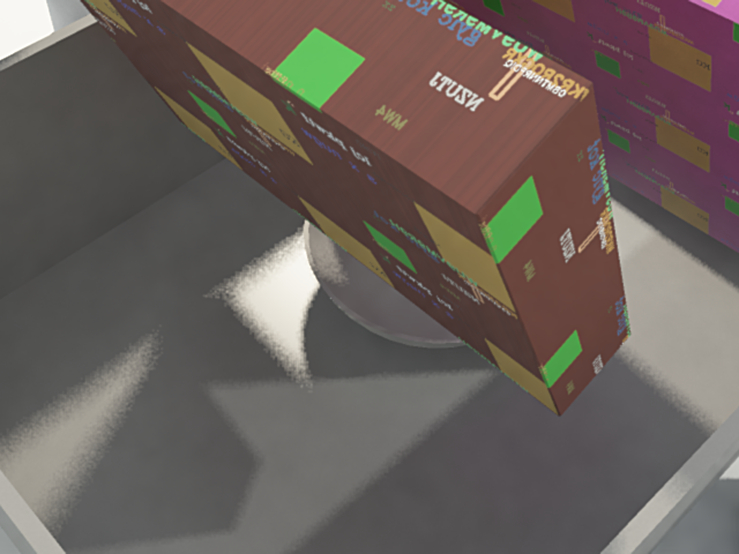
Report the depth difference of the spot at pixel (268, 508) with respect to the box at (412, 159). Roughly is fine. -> 26 cm behind.
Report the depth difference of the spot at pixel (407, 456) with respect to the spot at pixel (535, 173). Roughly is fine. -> 29 cm behind.
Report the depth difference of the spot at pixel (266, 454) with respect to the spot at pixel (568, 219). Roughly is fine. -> 24 cm behind.
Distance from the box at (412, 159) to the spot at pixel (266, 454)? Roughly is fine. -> Estimated: 32 cm.
